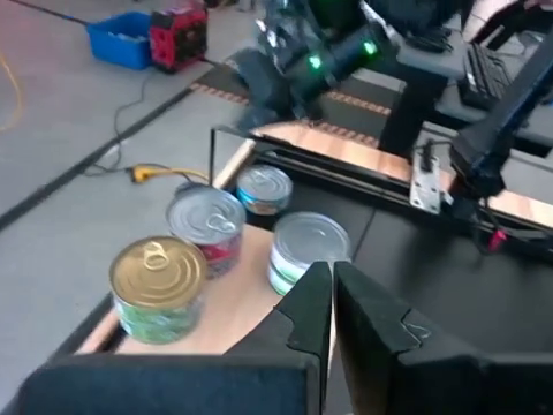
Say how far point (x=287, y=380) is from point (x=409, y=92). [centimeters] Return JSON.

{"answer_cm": 93.9}

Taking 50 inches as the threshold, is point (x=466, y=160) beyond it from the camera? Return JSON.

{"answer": false}

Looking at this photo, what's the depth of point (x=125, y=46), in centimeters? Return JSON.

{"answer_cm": 253.5}

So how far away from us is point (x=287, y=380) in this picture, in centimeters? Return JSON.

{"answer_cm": 3.4}

